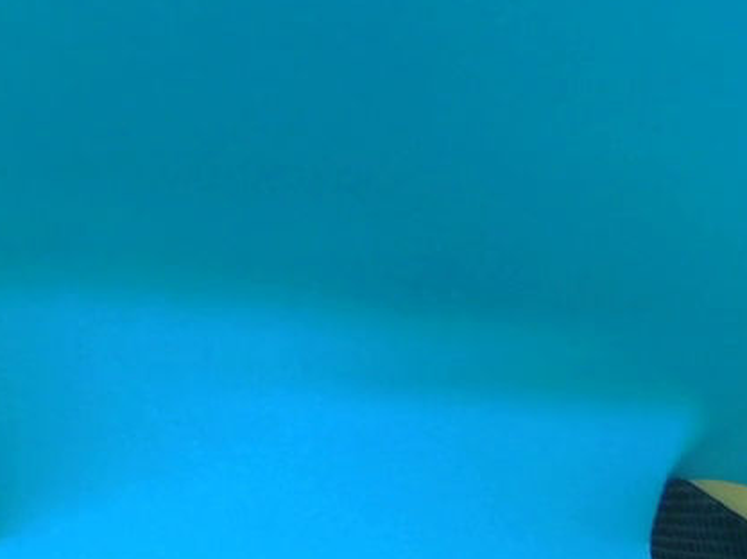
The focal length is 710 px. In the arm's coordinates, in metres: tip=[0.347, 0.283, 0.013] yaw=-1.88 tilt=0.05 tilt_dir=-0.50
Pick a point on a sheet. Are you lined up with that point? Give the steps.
Sheet: at (309, 180)
Going straight down, the gripper lands at: (310, 512)
Offset right in the image ≈ 0.001 m
Offset up in the image ≈ 0.047 m
Image right, in the arm's axes = (cos(yaw), sin(yaw)) = (cos(-1.88), sin(-1.88)) = (-0.304, -0.953)
Image up, in the arm's axes = (-sin(yaw), cos(yaw)) = (0.953, -0.304)
Move = offset right × image right + offset up × image up = 0.001 × (-0.304, -0.953) + 0.047 × (0.953, -0.304) = (0.044, -0.015) m
Target = tip + move = (0.347, 0.283) + (0.044, -0.015) = (0.391, 0.268) m
Distance to move = √(0.044² + (-0.015)²) = 0.046 m
Lined up (within 0.02 m)? 0.046 ≥ 0.02, so no
